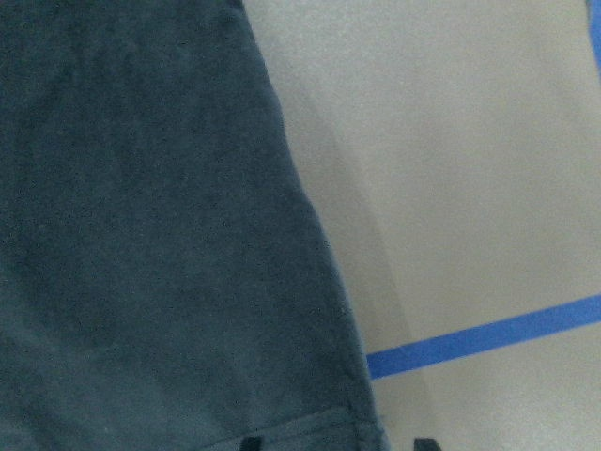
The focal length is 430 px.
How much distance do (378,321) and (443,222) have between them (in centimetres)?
4.5

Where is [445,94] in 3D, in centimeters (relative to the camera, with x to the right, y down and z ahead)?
(5.4, -4.9, 16.3)

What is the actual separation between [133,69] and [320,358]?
12.9 centimetres

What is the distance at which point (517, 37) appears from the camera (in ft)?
0.53

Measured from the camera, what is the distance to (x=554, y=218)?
16.3 centimetres

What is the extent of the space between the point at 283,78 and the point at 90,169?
0.08 meters

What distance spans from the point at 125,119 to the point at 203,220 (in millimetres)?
48

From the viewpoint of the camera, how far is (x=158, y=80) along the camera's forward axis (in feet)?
0.53

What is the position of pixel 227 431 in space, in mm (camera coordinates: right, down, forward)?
(-28, 78, 163)

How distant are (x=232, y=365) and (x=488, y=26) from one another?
0.16 metres

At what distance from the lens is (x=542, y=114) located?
0.533 ft

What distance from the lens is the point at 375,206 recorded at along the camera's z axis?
0.539 feet

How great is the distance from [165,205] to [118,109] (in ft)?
0.13

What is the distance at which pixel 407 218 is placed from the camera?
0.16 m

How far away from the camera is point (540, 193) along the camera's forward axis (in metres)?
0.16

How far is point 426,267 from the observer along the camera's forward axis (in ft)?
0.54

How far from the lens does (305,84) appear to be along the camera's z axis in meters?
0.16

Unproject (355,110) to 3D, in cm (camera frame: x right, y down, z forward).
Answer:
(2.0, -4.3, 16.4)
